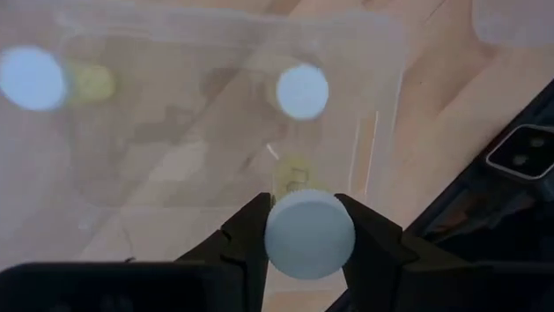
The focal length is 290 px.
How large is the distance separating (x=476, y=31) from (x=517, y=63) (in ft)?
0.166

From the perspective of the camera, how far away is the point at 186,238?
0.738ft

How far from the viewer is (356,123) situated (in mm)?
225

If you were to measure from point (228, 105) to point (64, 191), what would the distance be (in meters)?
0.131

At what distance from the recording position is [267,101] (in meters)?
0.208

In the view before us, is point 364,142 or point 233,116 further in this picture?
point 364,142

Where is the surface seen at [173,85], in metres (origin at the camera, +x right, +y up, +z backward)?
(-0.071, 0.048, -0.194)

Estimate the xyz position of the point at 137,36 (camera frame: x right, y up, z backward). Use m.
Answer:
(-0.089, 0.077, -0.183)

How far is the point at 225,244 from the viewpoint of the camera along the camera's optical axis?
0.065 m

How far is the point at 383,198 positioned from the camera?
0.812 ft

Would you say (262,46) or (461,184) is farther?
(461,184)

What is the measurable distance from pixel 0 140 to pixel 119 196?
0.260 feet

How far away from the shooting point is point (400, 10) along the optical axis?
0.682 ft

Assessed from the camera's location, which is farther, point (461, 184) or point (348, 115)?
point (461, 184)

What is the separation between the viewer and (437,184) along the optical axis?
0.253m

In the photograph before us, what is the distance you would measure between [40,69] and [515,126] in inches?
13.04

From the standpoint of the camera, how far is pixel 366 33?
0.684 feet
